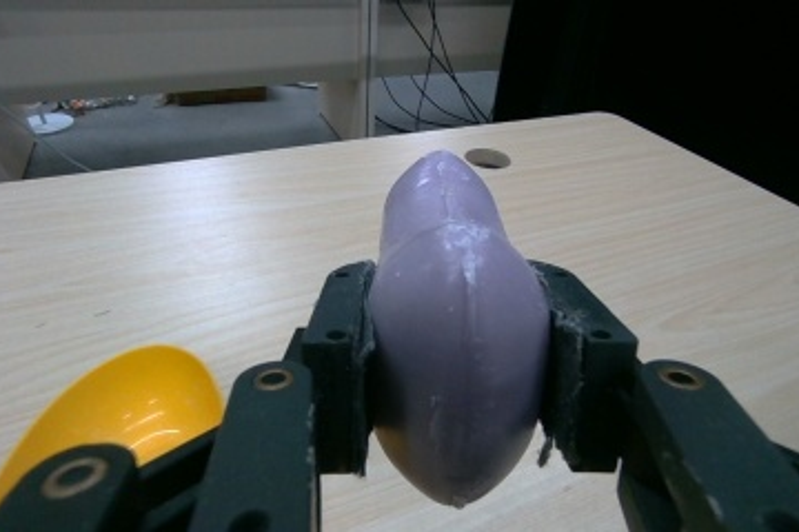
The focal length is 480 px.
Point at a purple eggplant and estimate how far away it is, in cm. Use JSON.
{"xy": [458, 307], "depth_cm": 7.3}
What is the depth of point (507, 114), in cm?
173.7
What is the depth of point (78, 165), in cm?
205.9
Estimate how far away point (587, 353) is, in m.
0.074
